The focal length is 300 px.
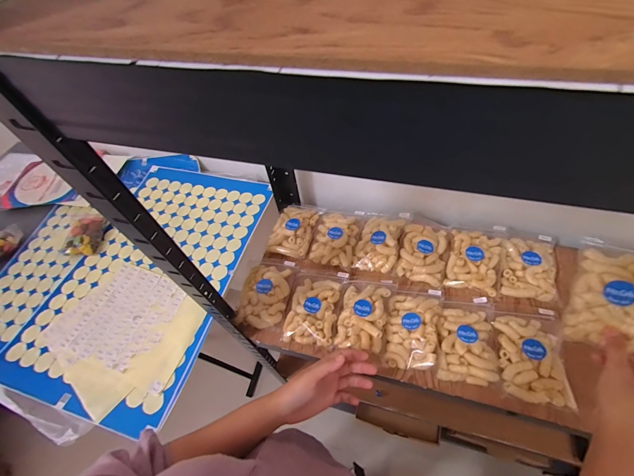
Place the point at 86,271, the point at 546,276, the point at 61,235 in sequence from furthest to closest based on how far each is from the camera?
the point at 61,235, the point at 86,271, the point at 546,276

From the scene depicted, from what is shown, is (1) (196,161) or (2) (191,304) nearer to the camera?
(2) (191,304)

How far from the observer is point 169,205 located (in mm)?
675

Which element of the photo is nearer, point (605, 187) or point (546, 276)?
point (605, 187)

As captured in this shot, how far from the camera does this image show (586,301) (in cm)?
38.2

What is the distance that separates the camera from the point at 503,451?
0.886 m

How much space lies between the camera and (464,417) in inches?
28.45

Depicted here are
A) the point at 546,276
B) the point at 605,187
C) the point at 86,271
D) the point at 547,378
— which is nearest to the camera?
the point at 605,187

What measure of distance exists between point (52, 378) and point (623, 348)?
776mm

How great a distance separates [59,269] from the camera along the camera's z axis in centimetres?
59.6

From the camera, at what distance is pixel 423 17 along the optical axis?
0.343 ft

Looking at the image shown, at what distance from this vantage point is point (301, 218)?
0.618m

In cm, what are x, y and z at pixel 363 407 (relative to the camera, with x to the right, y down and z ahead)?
(14.9, 54.6, 96.8)

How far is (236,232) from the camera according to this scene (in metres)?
0.595

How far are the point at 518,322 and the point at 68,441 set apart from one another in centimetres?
67.4

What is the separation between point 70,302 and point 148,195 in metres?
0.272

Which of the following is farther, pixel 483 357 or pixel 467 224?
pixel 467 224

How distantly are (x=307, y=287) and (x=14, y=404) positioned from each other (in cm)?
47.5

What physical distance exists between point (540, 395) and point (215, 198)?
66.2cm

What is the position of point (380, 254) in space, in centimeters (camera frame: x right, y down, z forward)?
(11.5, 3.0, 54.6)

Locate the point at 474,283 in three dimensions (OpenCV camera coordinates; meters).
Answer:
(0.267, 0.078, 0.507)

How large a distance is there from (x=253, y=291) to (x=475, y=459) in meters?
1.089

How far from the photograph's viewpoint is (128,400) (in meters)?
0.432
